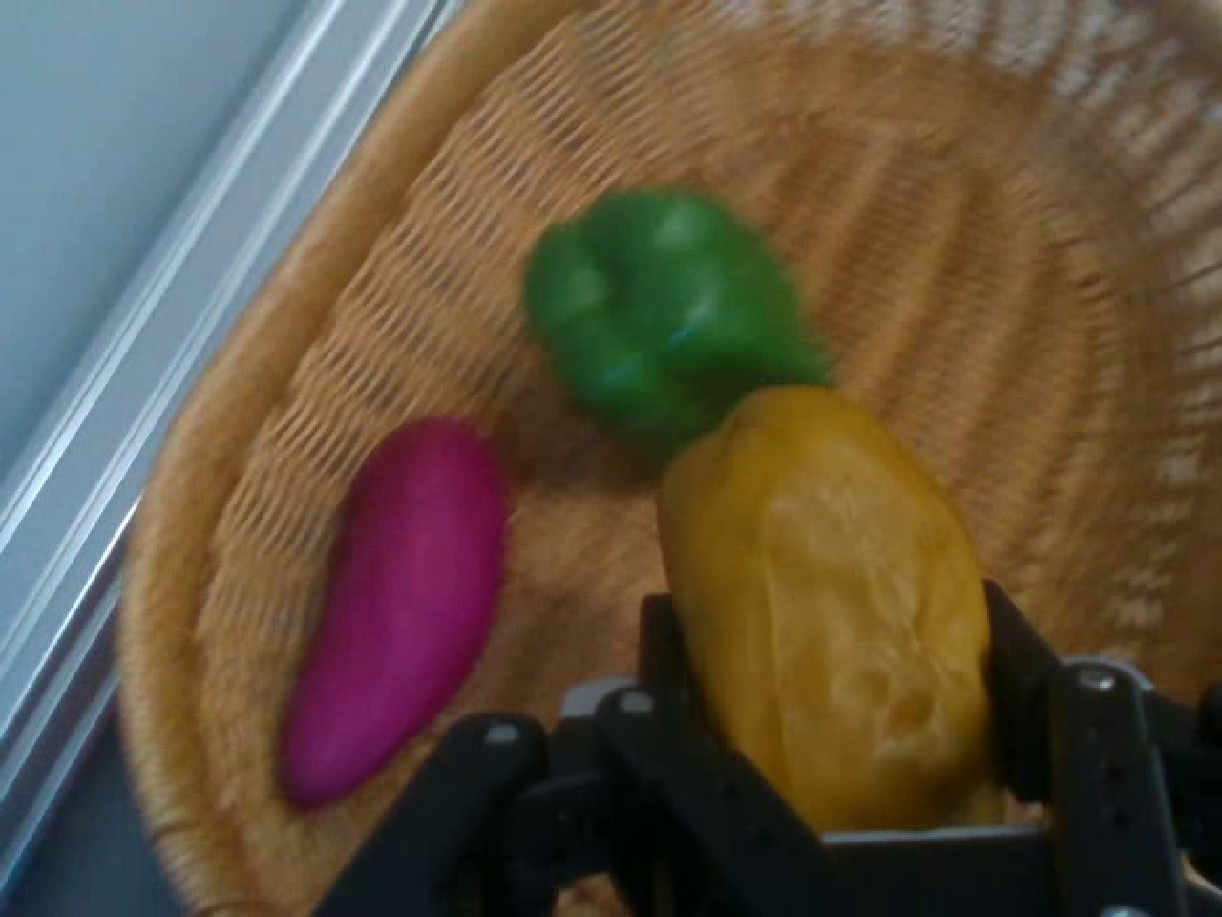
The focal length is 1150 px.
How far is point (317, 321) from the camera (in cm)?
33.8
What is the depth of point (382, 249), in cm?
35.4
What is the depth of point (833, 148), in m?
0.380
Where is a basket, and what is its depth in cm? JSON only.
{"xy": [993, 213], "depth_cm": 36.3}
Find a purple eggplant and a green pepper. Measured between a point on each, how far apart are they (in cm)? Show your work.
Purple eggplant: at (403, 602), depth ≈ 29.9 cm
Green pepper: at (659, 316), depth ≈ 29.2 cm
Offset in the image plane ≈ 9.9 cm
Depth offset = 29.9 − 29.2 = 0.7 cm
Total distance = √(offset in the image plane² + depth offset²) = √(9.9² + 0.7²) = 9.9 cm
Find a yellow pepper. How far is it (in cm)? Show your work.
Pixel: (831, 602)
Edge pixels: (686, 633), (983, 590)
Size in pixels = √((983 − 686)² + (633 − 590)²) = 300 px
Physical size ≈ 4.3 cm
Depth = focal length × physical size / size in pixels = 1150 × 4.3 / 300 = 16.5 cm
